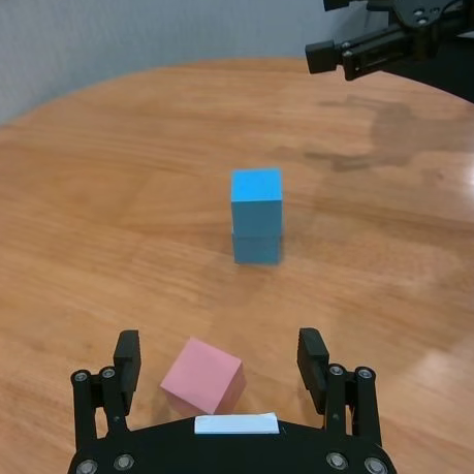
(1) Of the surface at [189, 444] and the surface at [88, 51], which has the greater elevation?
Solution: The surface at [189, 444].
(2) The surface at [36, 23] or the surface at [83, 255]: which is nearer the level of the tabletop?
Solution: The surface at [83, 255].
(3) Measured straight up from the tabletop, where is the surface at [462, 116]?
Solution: 0.0 cm.
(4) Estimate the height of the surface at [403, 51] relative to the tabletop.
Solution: 10.1 cm.
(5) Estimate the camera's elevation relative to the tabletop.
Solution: 21.9 cm.
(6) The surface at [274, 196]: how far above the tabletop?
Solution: 6.0 cm.
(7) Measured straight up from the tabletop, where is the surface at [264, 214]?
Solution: 4.9 cm.
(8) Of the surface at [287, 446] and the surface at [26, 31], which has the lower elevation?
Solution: The surface at [26, 31].
